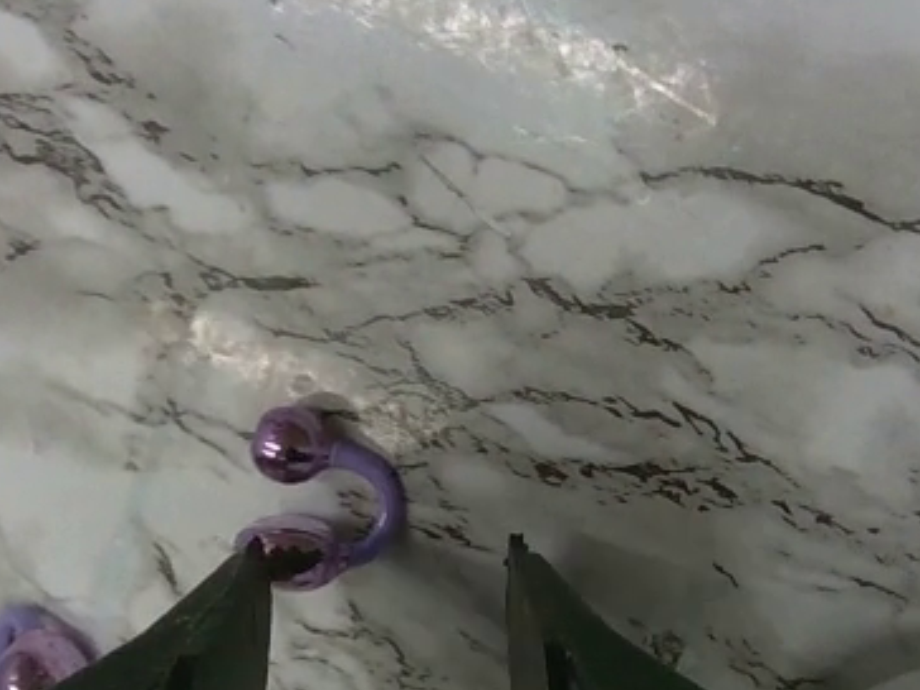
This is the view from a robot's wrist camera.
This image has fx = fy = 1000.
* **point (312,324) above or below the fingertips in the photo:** above
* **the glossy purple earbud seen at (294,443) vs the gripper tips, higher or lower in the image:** higher
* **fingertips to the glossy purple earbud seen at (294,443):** 1.1 in
